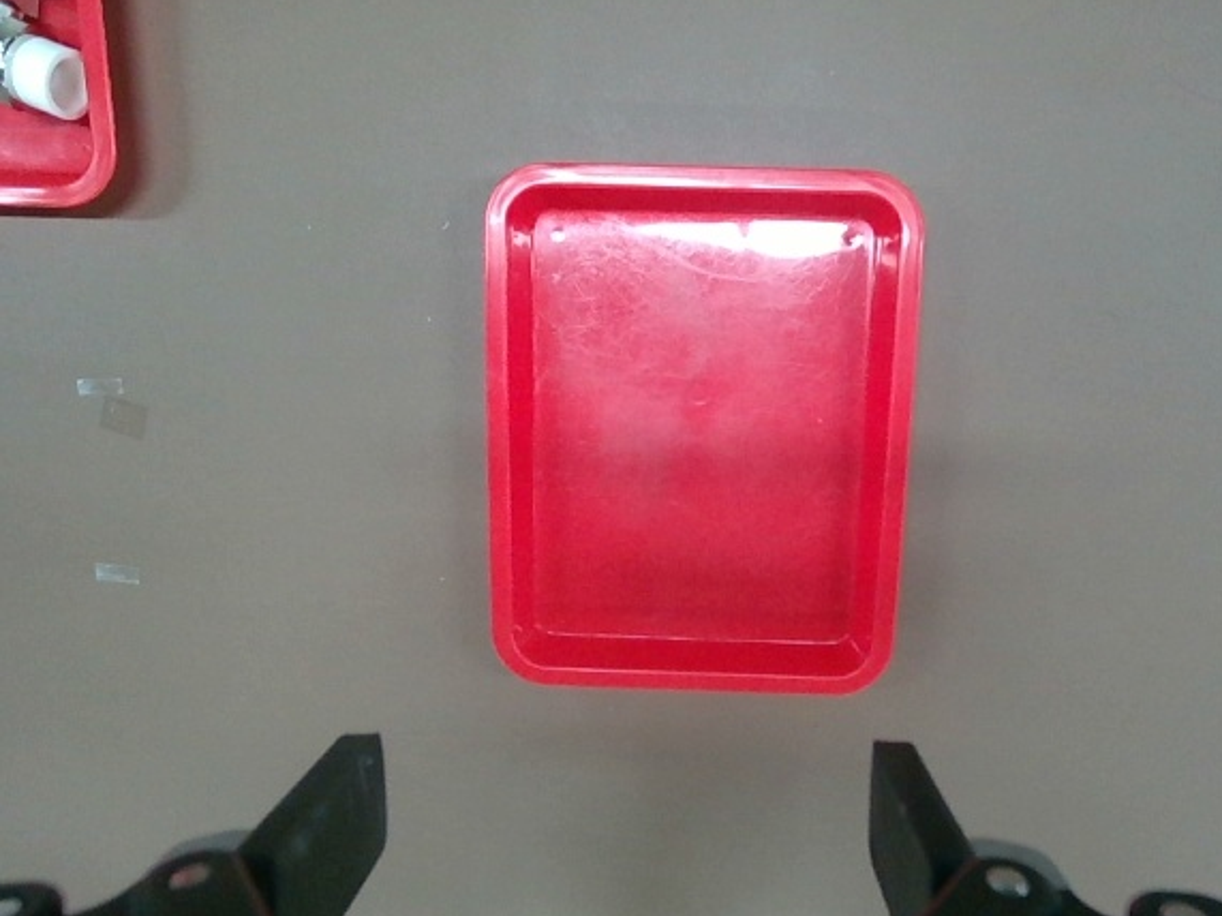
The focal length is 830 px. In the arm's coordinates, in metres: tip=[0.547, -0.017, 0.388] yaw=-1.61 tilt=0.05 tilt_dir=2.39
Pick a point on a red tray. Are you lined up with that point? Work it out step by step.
Red tray: pixel (707, 429)
Where the gripper would land: (687, 456)
Error right in the picture ≈ 0.013 m
Error up in the picture ≈ 0.019 m
Picture right, in the arm's axes = (cos(yaw), sin(yaw)) = (cos(-1.61), sin(-1.61)) = (-0.039, -0.999)
Picture up, in the arm's axes = (-sin(yaw), cos(yaw)) = (0.999, -0.039)
Move = error right · picture right + error up · picture up = 0.013 · (-0.039, -0.999) + 0.019 · (0.999, -0.039) = (0.018, -0.014) m
New position = tip + move = (0.547, -0.017) + (0.018, -0.014) = (0.565, -0.031) m
Length of the move = √(0.018² + (-0.014)²) = 0.023 m
Lined up (within 0.02 m)? 0.023 ≥ 0.02, so no
